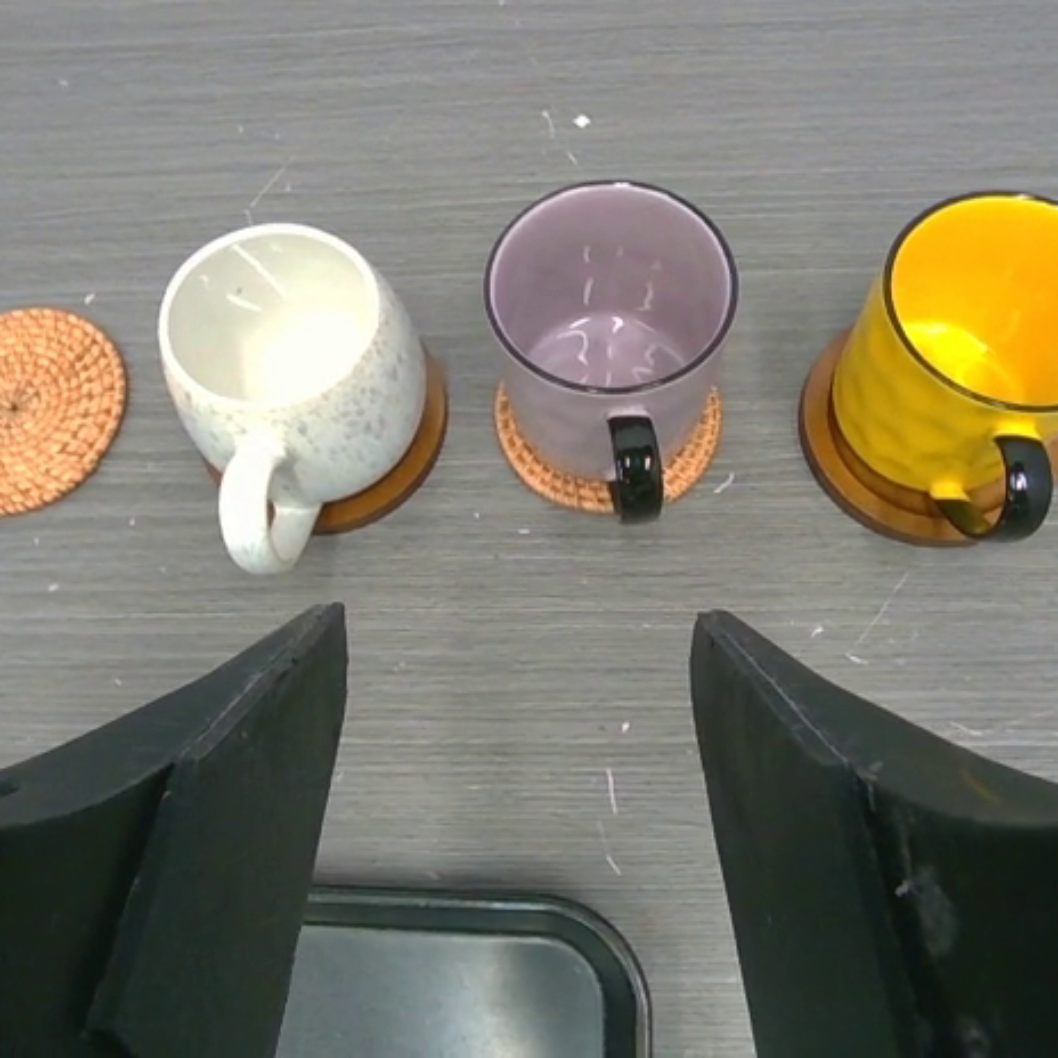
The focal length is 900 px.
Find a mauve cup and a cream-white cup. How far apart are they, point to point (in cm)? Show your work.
Mauve cup: at (614, 277), depth ≈ 36.9 cm
Cream-white cup: at (290, 345), depth ≈ 35.3 cm
Gap in the image plane ≈ 13.3 cm
Depth gap = 36.9 - 35.3 = 1.6 cm
Distance = √(gap in the image plane² + depth gap²) = √(13.3² + 1.6²) = 13.4 cm
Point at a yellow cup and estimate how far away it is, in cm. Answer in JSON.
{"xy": [1004, 318], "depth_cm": 34.9}
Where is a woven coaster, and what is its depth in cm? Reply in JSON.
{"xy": [10, 413], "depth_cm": 40.8}
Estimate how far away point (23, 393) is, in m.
0.412
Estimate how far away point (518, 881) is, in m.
0.333
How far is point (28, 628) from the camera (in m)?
0.377
